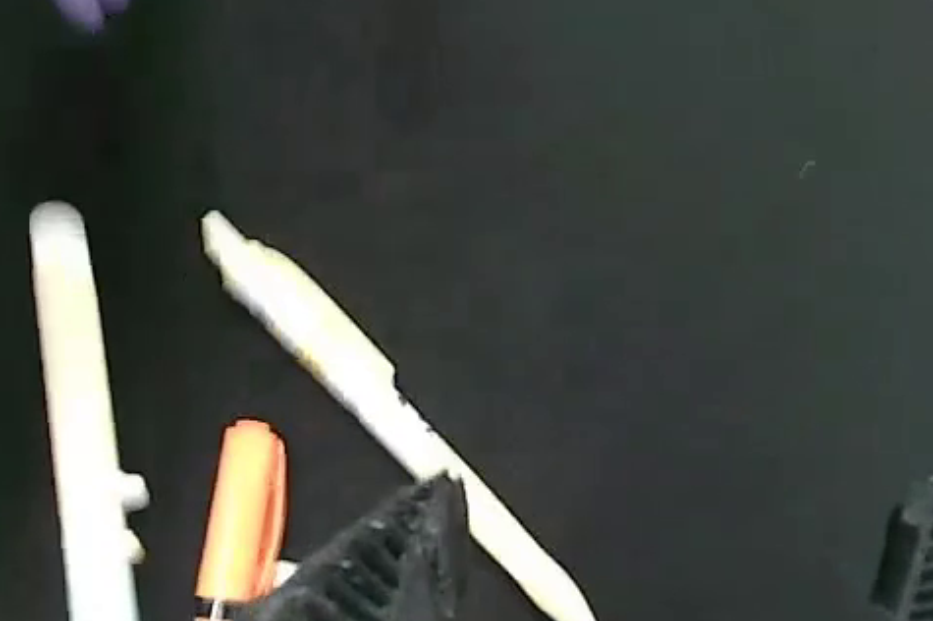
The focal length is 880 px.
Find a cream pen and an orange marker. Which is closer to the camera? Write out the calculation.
Cream pen: pixel (389, 411), depth ~ 23.4 cm
Orange marker: pixel (238, 521), depth ~ 21.1 cm
Depths: 21.1 < 23.4
Closer to the camera: orange marker
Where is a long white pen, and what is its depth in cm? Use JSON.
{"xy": [83, 449], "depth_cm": 20.4}
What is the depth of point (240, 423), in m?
0.220
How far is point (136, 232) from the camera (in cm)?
22.4
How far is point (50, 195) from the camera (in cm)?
21.8
